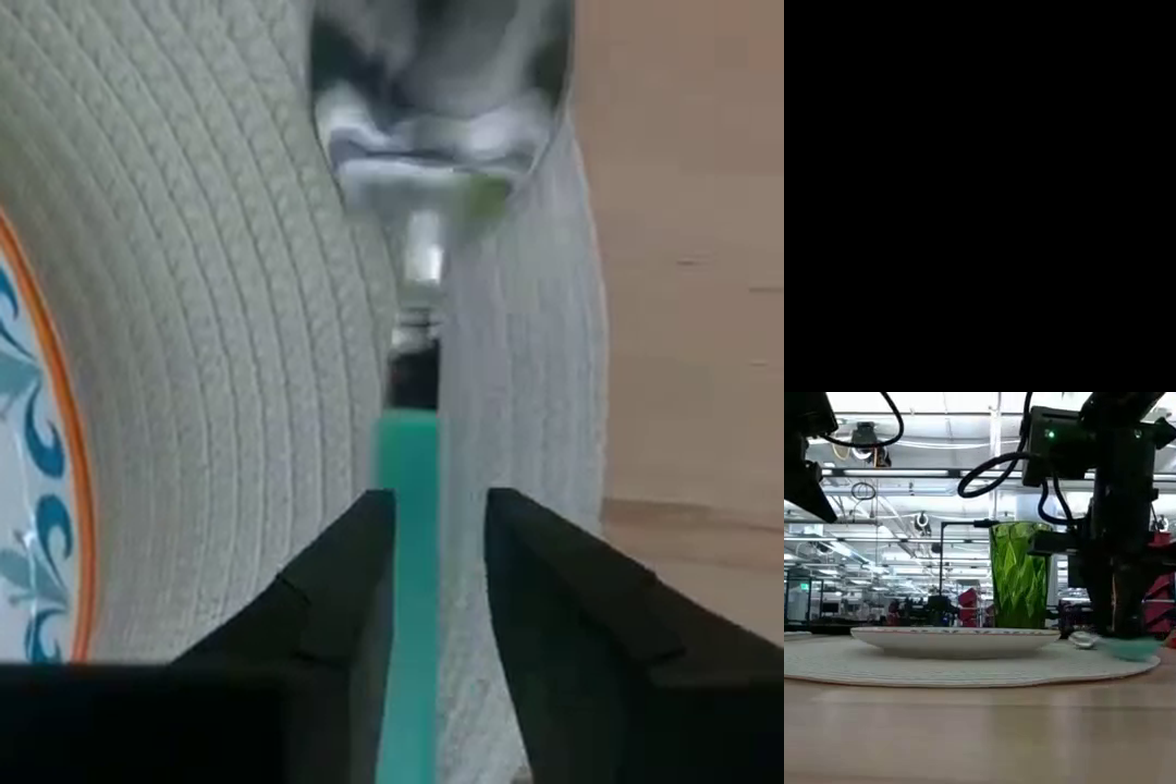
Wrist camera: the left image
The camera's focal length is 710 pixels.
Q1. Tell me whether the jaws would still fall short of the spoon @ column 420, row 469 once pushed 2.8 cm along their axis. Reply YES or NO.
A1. NO.

